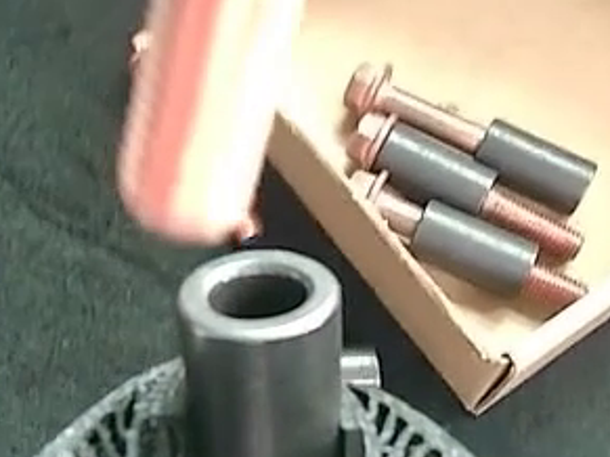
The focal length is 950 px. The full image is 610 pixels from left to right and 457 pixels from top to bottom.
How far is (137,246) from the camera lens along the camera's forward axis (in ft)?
1.016

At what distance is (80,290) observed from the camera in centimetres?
30.0

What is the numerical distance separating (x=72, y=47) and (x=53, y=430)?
0.485ft

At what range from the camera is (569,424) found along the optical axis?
28.9 cm

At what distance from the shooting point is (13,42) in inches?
13.82

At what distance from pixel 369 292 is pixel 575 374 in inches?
2.71

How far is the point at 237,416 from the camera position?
0.380ft

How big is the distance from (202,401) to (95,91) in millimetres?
243

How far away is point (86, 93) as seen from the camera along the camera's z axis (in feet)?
1.120

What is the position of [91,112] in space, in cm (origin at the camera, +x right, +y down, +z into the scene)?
(-7.6, -4.1, 33.7)

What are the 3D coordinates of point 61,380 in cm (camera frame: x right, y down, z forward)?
(-7.3, 4.6, 28.4)

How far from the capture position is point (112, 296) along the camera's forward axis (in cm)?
30.0

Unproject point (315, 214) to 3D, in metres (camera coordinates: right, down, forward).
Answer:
(0.004, -0.005, 0.318)

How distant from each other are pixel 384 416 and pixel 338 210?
0.175 meters

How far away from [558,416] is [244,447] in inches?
7.68

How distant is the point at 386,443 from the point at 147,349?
18.4 cm

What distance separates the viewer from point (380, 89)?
33.1 centimetres

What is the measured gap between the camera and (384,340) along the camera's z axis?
29.8 centimetres
